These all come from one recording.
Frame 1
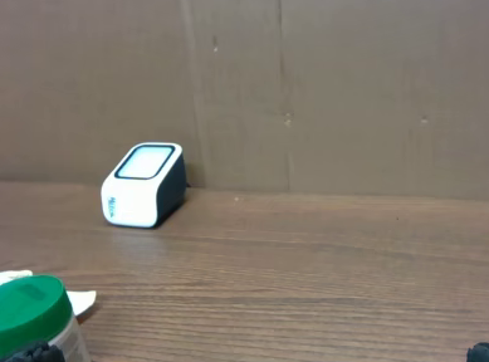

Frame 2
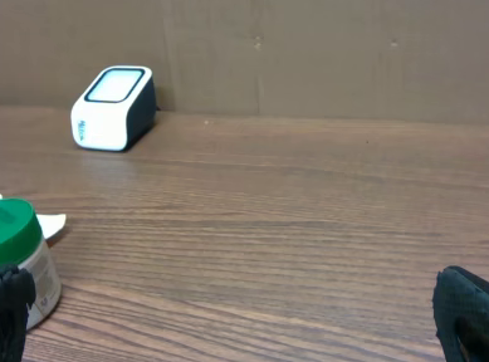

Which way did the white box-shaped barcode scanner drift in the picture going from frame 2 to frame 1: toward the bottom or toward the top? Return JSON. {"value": "toward the bottom"}
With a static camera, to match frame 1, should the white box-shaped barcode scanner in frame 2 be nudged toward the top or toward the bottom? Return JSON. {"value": "toward the bottom"}
